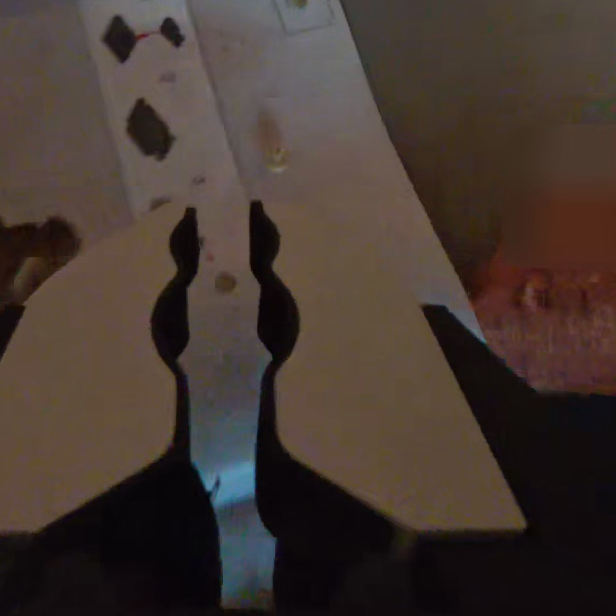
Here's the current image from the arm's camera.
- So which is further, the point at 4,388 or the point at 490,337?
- the point at 490,337
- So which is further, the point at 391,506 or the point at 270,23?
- the point at 270,23
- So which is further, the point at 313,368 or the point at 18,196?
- the point at 18,196
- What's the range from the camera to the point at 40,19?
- about 169 millimeters
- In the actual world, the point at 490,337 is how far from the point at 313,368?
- about 92 millimeters
